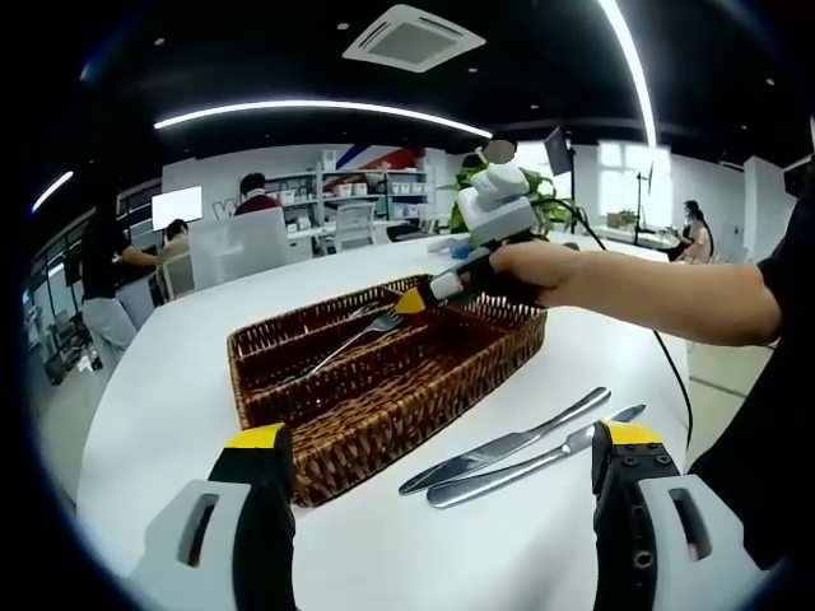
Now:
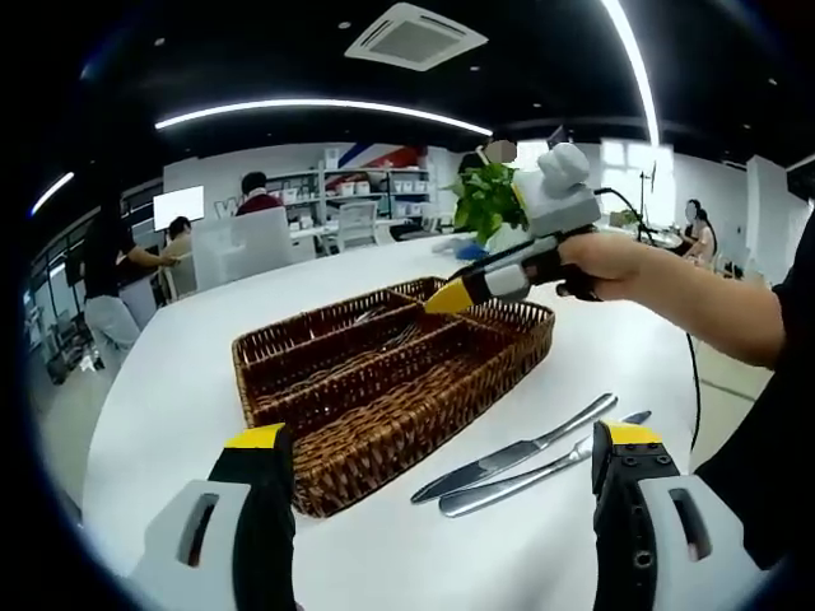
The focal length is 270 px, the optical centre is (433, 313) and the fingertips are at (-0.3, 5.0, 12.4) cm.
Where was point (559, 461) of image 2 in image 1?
[551, 453]
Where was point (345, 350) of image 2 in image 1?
[338, 344]
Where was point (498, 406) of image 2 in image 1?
[490, 399]
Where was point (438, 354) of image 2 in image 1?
[430, 348]
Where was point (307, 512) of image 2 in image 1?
[295, 502]
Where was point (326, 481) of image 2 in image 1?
[313, 469]
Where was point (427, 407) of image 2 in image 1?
[415, 397]
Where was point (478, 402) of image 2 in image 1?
[468, 395]
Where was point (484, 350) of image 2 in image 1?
[476, 344]
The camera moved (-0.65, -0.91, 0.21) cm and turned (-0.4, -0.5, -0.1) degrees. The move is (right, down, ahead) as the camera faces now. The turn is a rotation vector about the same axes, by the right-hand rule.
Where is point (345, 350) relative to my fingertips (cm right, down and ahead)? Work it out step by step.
Match in image 1: (338, 344)
Lens distortion: small
Corrected for the turn = (338, 344) rotated by (0.4, 0.5, 0.1) degrees = (341, 342)
Parallax in y = 342 - 350 = -8 px, too small to triangulate
Depth ≈ 31.6 cm
Right of the camera ≈ -10.8 cm
Down from the camera ≈ 4.6 cm
From the fingertips = (right, down, depth) - fingertips = (-10.8, 4.6, 31.6) - (-0.3, 5.0, 12.4) = (-10.5, -0.4, 19.2) cm
Between the fingers? no
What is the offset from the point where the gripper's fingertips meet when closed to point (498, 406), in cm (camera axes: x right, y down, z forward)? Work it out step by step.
Match in image 1: (490, 399)
Lens distortion: small
Corrected for the turn = (490, 399) rotated by (0.4, 0.5, 0.1) degrees = (492, 397)
Parallax in y = 397 - 406 = -9 px, too small to triangulate
Depth ≈ 24.7 cm
Right of the camera ≈ 6.4 cm
Down from the camera ≈ 9.1 cm
From the fingertips = (right, down, depth) - fingertips = (6.4, 9.1, 24.7) - (-0.3, 5.0, 12.4) = (6.7, 4.1, 12.3) cm
Between the fingers? no
